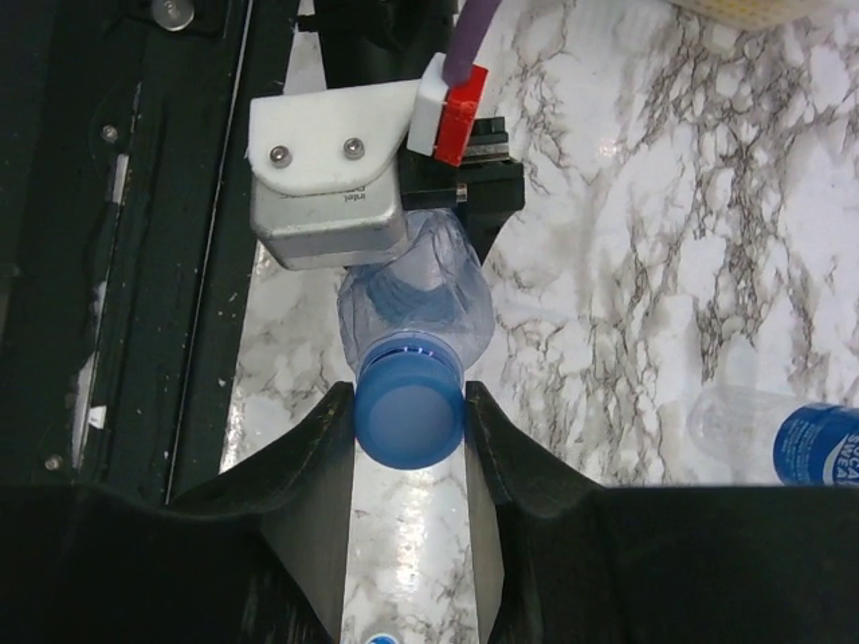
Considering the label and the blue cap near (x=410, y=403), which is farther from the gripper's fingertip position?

The label

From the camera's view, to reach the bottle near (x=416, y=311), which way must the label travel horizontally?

Left

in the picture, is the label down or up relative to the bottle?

Down

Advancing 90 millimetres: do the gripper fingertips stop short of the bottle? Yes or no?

No

